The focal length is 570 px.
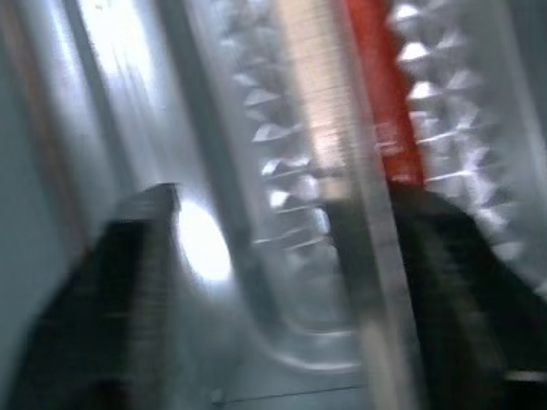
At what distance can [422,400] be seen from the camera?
74 mm

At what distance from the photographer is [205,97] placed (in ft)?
0.677

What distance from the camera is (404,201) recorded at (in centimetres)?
7.7

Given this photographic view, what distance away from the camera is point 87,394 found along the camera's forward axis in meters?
0.060

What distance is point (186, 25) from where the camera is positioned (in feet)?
0.609

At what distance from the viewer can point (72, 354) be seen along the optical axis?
6.2 cm

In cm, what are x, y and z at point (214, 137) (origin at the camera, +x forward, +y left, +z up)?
(20.8, 2.2, 2.5)

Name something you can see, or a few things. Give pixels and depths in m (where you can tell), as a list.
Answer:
- sausage tray (240, 98): 0.205 m
- red sausage (357, 28)

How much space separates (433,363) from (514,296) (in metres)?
0.012

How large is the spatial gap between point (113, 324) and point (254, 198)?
0.146m

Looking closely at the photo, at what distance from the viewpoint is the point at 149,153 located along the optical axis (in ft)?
0.622

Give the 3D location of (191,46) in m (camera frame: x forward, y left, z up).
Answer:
(0.191, 0.028, 0.054)

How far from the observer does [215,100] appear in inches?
8.13
